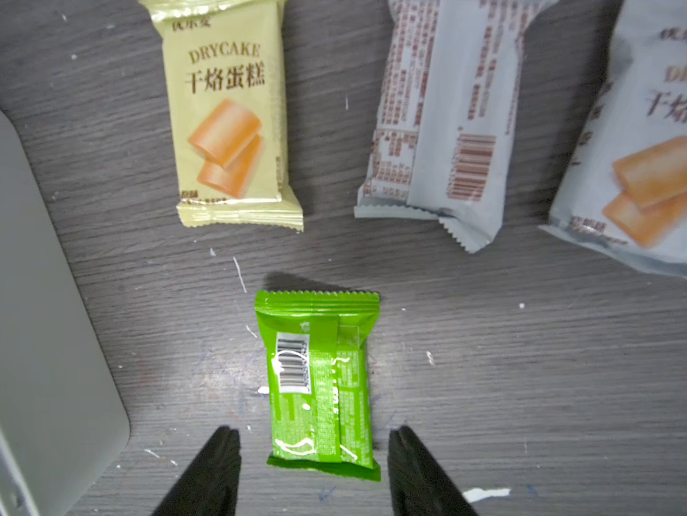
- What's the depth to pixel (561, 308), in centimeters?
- 13.6 cm
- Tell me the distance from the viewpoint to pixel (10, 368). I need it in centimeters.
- 11.8 cm
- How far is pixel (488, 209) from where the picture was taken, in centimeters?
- 11.8 cm
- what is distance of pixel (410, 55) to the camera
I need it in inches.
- 4.3 in
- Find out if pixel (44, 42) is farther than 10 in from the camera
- no
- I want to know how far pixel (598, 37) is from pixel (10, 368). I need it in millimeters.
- 249 mm
